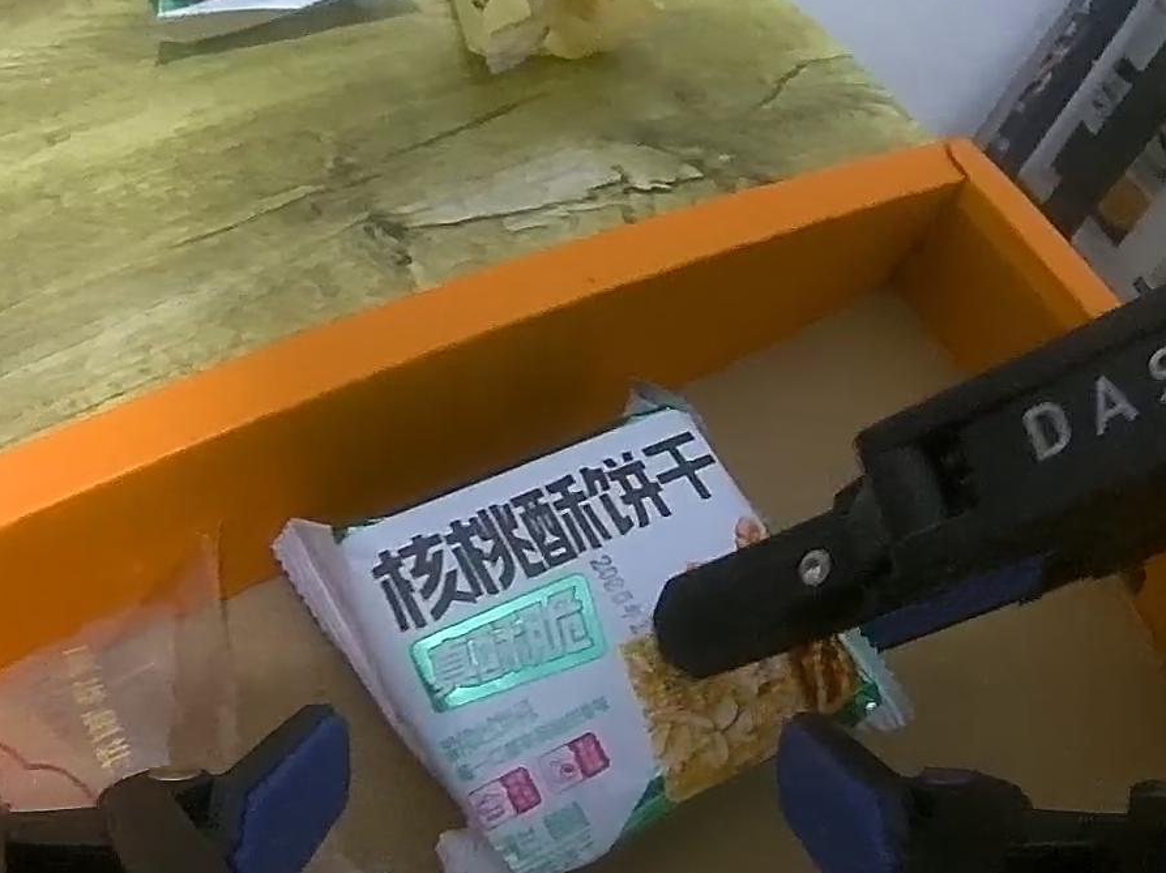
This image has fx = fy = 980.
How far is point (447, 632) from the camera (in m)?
0.177
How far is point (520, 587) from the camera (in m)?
0.183
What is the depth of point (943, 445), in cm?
10.5
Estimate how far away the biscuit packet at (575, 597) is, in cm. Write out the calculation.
Actual size ~ 7.3 cm
Endpoints: (514, 467), (675, 807)
Size in pixels = sqrt((675 - 514)**2 + (807 - 467)**2) = 376 px
Depth = focal length * actual size / size in pixels = 980 * 7.3 / 376 = 19.0 cm
